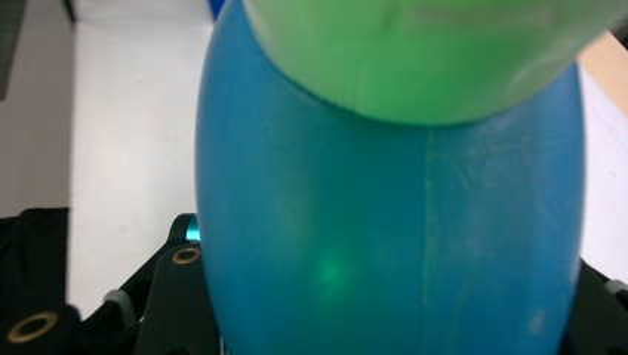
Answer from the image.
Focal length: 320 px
the spot at pixel (59, 224) depth from viewpoint:
368 mm
far object the spot at pixel (62, 154) vs the spot at pixel (91, 46):
the spot at pixel (62, 154)
distance camera to the spot at pixel (163, 123):
288 mm
spatial distance the spot at pixel (182, 101) to the spot at pixel (62, 154):
874 mm
the spot at pixel (18, 62) camera distance:
1083 mm
